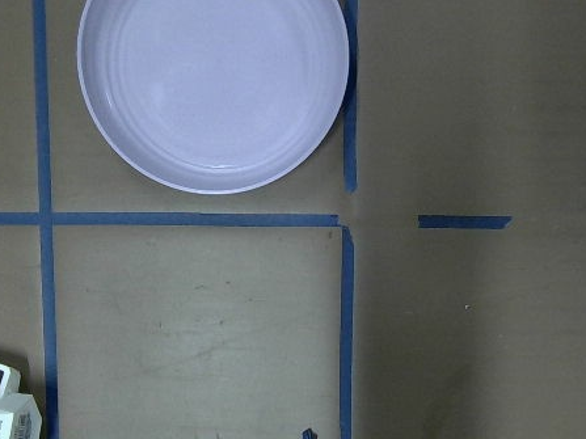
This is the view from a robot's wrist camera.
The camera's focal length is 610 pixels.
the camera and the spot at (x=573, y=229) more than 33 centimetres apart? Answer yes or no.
yes
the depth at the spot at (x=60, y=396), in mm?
roughly 508 millimetres
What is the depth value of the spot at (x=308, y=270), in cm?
roughly 48.7 centimetres
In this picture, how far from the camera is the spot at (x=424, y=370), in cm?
roughly 48.4 centimetres
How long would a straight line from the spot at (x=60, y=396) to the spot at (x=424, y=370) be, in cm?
roughly 29.8 centimetres
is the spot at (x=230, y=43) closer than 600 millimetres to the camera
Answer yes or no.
yes
